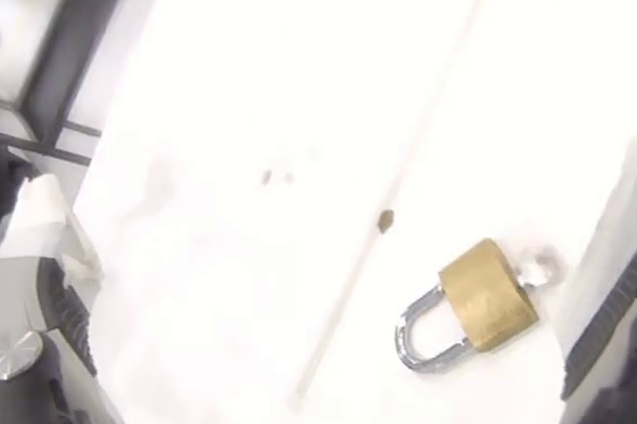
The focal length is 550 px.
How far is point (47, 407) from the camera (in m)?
0.072
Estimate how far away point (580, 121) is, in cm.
26.4
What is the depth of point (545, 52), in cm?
28.6
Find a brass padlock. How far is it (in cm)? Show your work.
Location: (489, 298)
Edge pixels: (445, 266), (502, 344)
Size in pixels = sqrt((502 - 445)^2 + (344 - 266)^2) = 97 px
Actual size: about 4.5 cm
Distance = focal length * actual size / size in pixels = 550 * 4.5 / 97 = 25.5 cm
